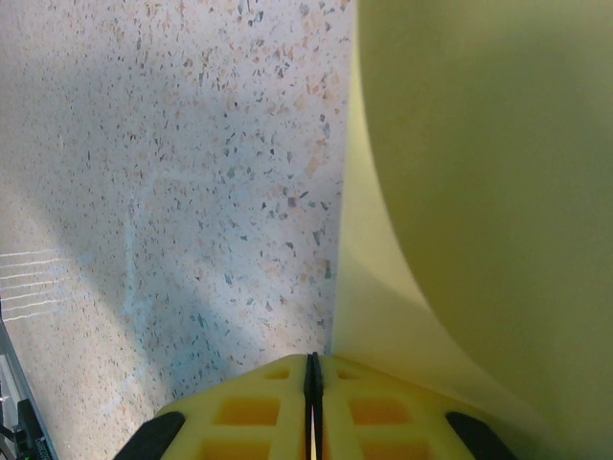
d(the point at (245, 359), the paper located at (479, 192)): 9.2 cm
the paper located at (479, 192) z distance from camera: 6.2 cm
more distant: the point at (408, 20) or the point at (109, 199): the point at (109, 199)
the point at (242, 145) camera distance: 11.4 cm
depth at the point at (103, 378): 23.2 cm
